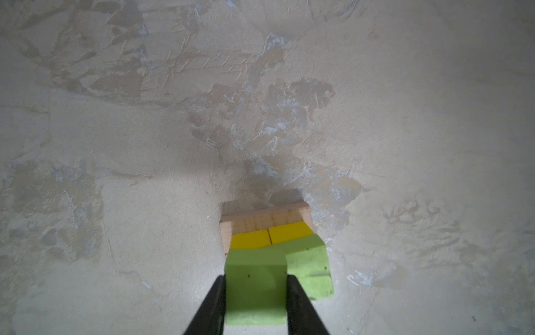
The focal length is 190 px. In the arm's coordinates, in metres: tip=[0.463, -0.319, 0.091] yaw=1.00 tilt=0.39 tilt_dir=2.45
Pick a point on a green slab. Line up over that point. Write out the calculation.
Green slab: at (308, 261)
Where the gripper would land: (255, 270)
Error right in the picture ≈ 0.030 m
Error up in the picture ≈ -0.003 m
Picture right, in the arm's axes = (cos(yaw), sin(yaw)) = (cos(1.00), sin(1.00)) = (0.540, 0.841)
Picture up, in the arm's axes = (-sin(yaw), cos(yaw)) = (-0.841, 0.540)
Move = error right * picture right + error up * picture up = 0.030 * (0.540, 0.841) + (-0.003) * (-0.841, 0.540) = (0.019, 0.024) m
Goal = tip + move = (0.463, -0.319) + (0.019, 0.024) = (0.482, -0.295) m
Length of the move = sqrt(0.019^2 + 0.024^2) = 0.031 m
Lined up to begin with (within 0.02 m)? 0.031 >= 0.02, so no
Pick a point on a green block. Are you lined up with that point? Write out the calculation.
Green block: at (254, 292)
Where the gripper would land: (255, 270)
Error right in the picture ≈ 0.000 m
Error up in the picture ≈ -0.009 m
Picture right, in the arm's axes = (cos(yaw), sin(yaw)) = (cos(1.00), sin(1.00)) = (0.540, 0.841)
Picture up, in the arm's axes = (-sin(yaw), cos(yaw)) = (-0.841, 0.540)
Move = error right * picture right + error up * picture up = 0.000 * (0.540, 0.841) + (-0.009) * (-0.841, 0.540) = (0.008, -0.005) m
Goal = tip + move = (0.463, -0.319) + (0.008, -0.005) = (0.471, -0.324) m
Length of the move = sqrt(0.008^2 + (-0.005)^2) = 0.009 m
Lined up (within 0.02 m)? 0.009 < 0.02, so yes
